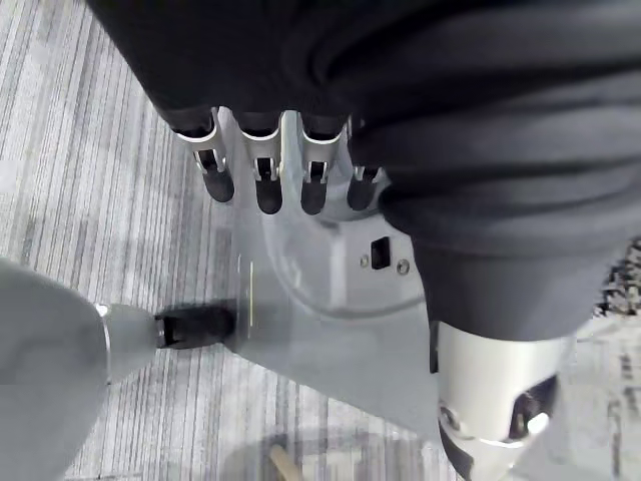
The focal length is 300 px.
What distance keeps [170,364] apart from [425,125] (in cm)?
55.2

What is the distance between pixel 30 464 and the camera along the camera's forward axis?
0.399ft

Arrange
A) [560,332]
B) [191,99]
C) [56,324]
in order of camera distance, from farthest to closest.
[56,324] → [191,99] → [560,332]

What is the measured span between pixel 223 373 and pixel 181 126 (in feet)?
1.59

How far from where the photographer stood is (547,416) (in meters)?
0.07

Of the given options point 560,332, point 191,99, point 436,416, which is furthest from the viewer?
point 436,416

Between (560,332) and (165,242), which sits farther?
(165,242)

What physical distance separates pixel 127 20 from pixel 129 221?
1.725 ft

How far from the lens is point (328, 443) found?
0.54 m

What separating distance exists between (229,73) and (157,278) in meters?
0.51

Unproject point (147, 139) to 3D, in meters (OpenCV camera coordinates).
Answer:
(-0.315, -0.192, 0.529)

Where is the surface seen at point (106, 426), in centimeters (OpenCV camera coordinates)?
(-33.0, 26.2, 45.0)

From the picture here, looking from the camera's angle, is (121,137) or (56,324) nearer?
(56,324)

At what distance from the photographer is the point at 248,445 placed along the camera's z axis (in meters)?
0.50

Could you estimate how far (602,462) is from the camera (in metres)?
0.09

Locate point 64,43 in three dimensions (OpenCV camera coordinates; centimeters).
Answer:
(-45.6, -35.7, 51.6)

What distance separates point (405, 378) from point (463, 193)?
9.7 centimetres

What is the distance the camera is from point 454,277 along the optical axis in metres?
0.07

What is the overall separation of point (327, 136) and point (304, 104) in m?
0.05

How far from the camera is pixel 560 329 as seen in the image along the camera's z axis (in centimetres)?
6.1

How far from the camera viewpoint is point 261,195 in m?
0.17

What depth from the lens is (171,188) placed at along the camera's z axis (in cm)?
52.7
